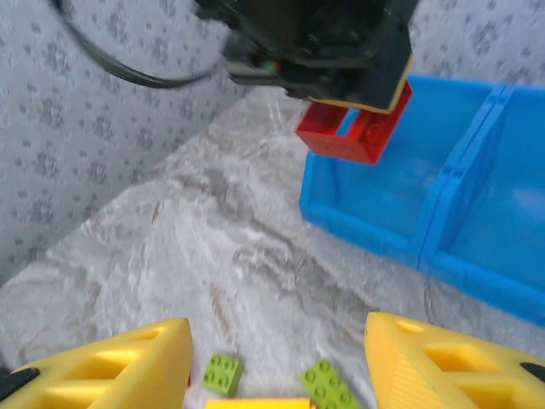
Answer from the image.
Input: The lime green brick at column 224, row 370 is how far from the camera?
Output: 0.332 m from the camera.
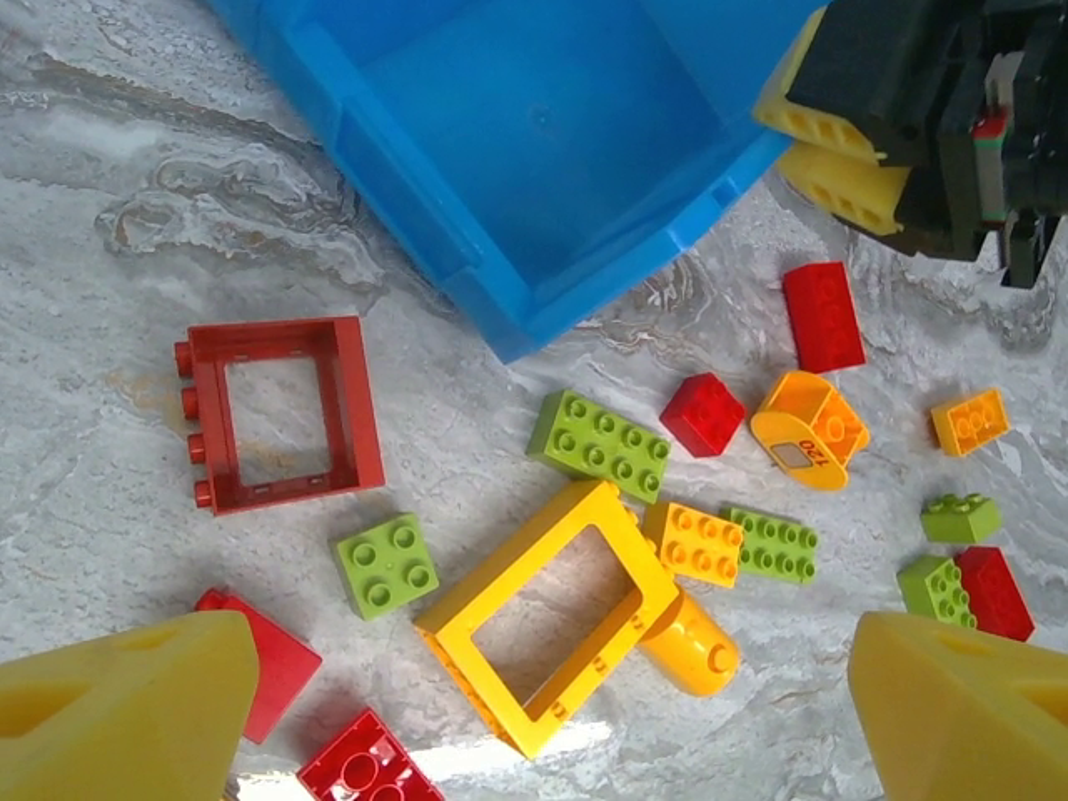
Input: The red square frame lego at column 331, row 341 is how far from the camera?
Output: 0.251 m from the camera.
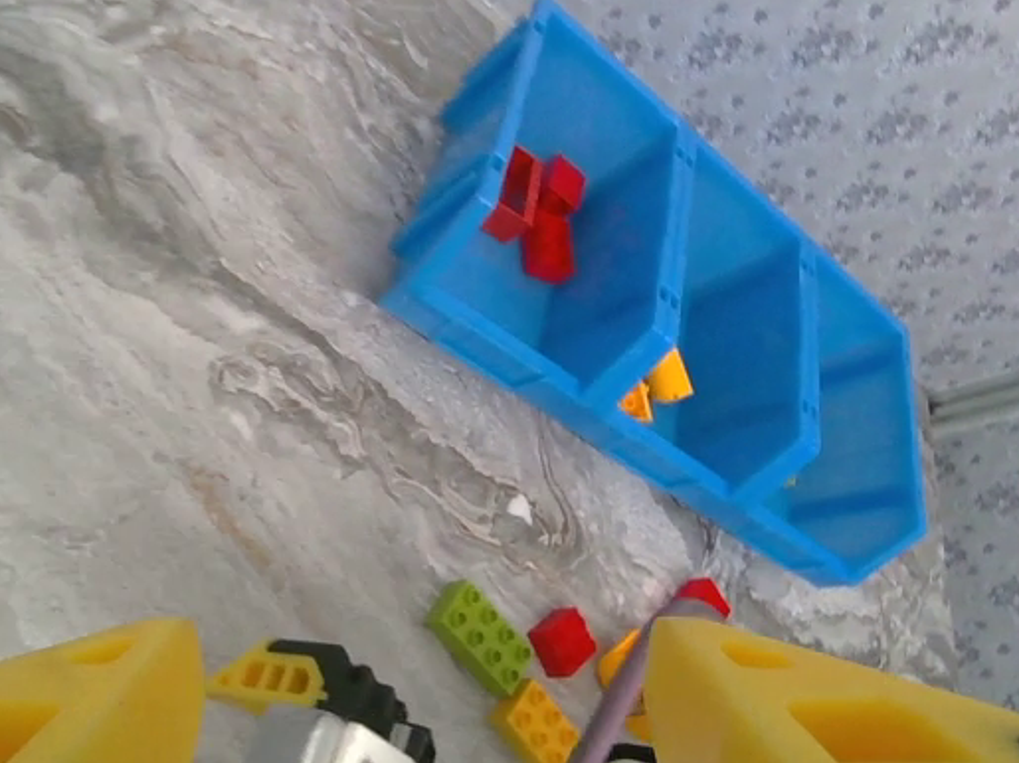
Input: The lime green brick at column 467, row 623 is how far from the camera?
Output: 0.445 m from the camera.
